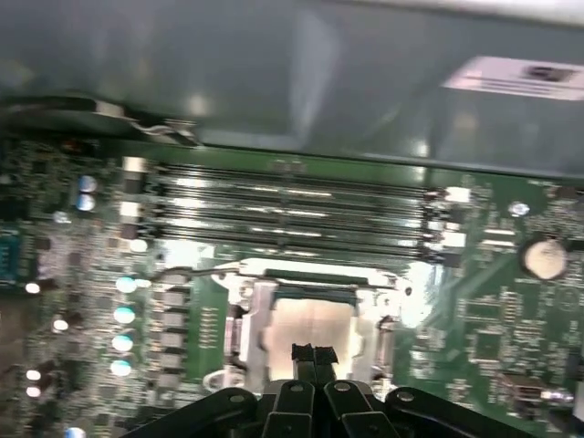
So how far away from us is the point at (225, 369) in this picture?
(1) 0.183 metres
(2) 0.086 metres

(1)

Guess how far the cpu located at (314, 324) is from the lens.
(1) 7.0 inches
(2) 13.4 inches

(1)

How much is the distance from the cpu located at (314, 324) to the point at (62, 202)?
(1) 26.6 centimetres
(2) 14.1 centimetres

(2)

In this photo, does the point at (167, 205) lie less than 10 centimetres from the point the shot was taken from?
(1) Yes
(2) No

(2)

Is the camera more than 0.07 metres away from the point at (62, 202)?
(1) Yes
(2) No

(1)

